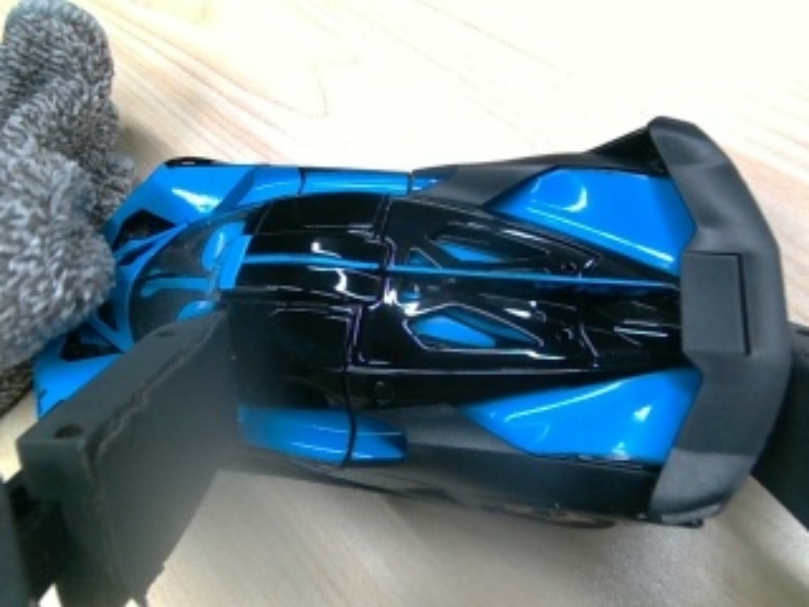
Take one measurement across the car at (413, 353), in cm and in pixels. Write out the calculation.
True span ≈ 5.9 cm
Endpoints: (413, 173), (413, 494)
Span in the image = 494 − 173 = 321 px
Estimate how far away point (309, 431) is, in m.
0.09
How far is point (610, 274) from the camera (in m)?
0.09
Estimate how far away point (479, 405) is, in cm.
8.6
